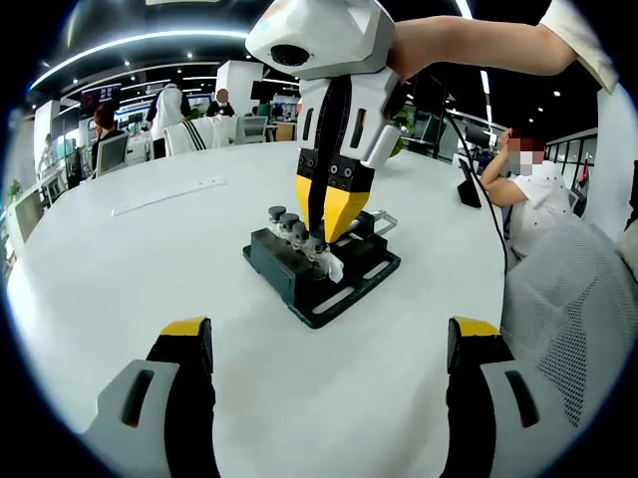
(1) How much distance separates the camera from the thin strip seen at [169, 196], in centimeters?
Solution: 37.0 centimeters.
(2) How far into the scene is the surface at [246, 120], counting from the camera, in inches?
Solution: 104.8 inches.
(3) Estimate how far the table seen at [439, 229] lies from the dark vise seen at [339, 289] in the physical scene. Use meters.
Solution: 0.267 meters.
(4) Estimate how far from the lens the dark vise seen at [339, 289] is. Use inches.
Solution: 8.3 inches.
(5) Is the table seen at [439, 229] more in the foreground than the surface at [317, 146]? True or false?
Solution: False.
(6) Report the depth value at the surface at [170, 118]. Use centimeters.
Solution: 148.5 centimeters.
